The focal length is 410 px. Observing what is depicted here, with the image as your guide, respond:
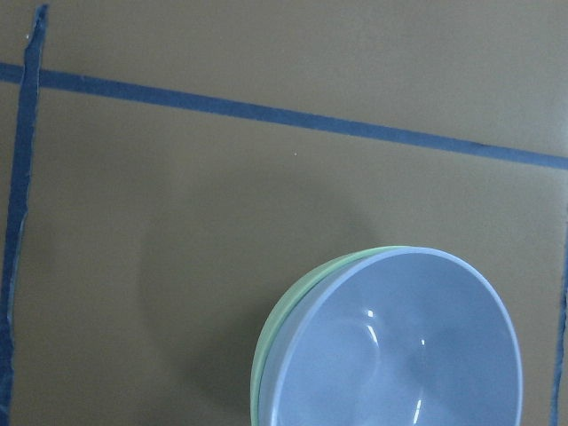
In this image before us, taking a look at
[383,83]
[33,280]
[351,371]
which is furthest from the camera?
[383,83]

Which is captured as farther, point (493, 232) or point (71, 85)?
point (493, 232)

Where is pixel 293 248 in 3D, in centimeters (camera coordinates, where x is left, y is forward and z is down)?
(-0.6, 26.7, 2.2)

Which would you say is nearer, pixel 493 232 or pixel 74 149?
pixel 74 149

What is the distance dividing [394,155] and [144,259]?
0.583 ft

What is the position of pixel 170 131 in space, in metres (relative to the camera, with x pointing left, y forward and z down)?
(0.068, 0.246, -0.050)

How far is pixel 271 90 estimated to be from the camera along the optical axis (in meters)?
0.262

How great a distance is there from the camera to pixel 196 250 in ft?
0.825

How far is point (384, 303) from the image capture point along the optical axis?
0.831 feet

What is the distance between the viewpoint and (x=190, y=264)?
250 millimetres

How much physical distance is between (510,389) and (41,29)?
0.334 meters

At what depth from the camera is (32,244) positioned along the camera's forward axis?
0.745 ft

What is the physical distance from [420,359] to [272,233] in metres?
0.123

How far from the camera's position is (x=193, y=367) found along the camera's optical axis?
25.1 centimetres

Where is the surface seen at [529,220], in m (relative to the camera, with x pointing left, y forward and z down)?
(-0.189, 0.317, 0.004)

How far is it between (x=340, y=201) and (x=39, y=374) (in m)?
0.205

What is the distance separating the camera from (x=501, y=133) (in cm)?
30.9

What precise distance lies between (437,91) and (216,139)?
0.529 feet

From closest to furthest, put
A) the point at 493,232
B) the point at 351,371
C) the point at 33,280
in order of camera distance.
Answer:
1. the point at 33,280
2. the point at 351,371
3. the point at 493,232

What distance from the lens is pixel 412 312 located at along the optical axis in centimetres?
25.3

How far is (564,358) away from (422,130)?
0.723 feet

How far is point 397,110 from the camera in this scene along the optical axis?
0.937 ft

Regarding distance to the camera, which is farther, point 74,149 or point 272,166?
point 272,166
